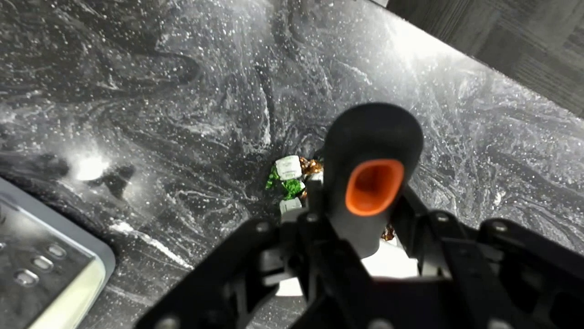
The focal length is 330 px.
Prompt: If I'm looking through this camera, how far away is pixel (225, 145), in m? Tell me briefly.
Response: Pixel (225, 145) sits 0.306 m from the camera.

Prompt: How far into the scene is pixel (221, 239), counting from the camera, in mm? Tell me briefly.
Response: Seen from the camera, pixel (221, 239) lies at a depth of 334 mm.

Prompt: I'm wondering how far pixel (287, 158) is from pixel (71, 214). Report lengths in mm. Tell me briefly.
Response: Measured point to point, pixel (71, 214) and pixel (287, 158) are 215 mm apart.

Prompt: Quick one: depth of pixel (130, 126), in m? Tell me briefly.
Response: The depth of pixel (130, 126) is 0.298 m.

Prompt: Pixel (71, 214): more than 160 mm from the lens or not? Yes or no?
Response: yes

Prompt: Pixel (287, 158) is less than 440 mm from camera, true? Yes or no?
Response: yes

